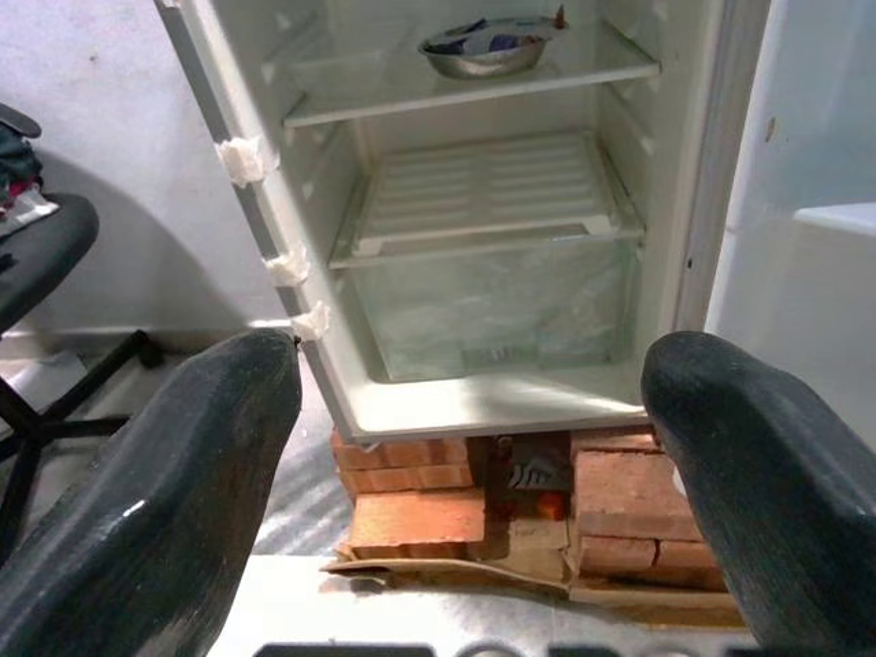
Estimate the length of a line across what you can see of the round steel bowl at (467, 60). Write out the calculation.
Actual size: about 11.6 cm
Endpoints: (429, 60), (537, 60)
Size in pixels = 537 - 429 = 108 px
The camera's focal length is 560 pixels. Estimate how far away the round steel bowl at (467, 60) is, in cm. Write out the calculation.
Distance = focal length * actual size / size in pixels = 560 * 11.6 / 108 = 60.1 cm
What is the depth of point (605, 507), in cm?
70.9
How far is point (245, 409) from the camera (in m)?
0.073
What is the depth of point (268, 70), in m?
0.561
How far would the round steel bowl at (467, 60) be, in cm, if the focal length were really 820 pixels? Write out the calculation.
Distance = focal length * actual size / size in pixels = 820 * 11.6 / 108 = 88.1 cm
